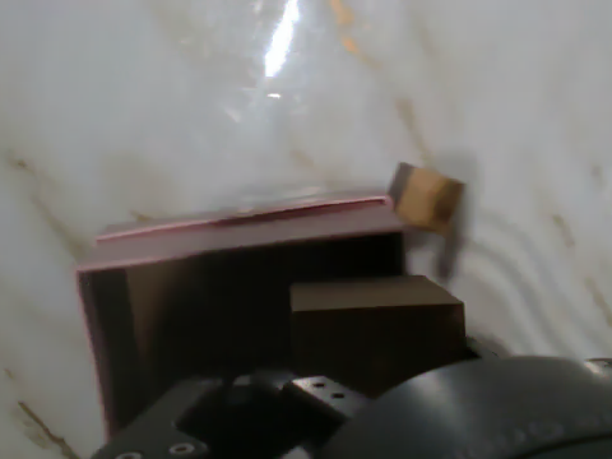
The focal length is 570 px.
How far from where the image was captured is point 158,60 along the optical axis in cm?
32.0

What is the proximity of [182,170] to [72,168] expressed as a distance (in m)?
0.063

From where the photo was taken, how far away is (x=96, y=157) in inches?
12.74

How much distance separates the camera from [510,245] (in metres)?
0.347

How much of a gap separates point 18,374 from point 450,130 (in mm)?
289

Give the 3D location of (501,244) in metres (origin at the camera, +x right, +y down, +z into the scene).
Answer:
(0.115, 0.009, 0.346)

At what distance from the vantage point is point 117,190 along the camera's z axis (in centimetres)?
32.6

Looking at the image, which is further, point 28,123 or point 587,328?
point 587,328

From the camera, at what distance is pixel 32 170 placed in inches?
12.67

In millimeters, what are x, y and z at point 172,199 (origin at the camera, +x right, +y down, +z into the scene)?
(-77, -17, 329)

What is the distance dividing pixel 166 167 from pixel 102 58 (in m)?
0.069

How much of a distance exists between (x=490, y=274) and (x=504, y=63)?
122 mm

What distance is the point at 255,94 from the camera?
32.6 centimetres

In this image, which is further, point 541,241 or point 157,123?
point 541,241

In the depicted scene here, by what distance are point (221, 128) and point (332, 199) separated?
7.5cm

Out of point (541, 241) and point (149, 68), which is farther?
point (541, 241)

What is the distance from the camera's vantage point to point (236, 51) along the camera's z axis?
32.3cm

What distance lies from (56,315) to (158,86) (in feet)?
0.477

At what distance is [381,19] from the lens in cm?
32.6

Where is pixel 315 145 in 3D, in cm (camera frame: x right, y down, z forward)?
(0.5, -4.8, 33.2)

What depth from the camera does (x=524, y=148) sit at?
341mm
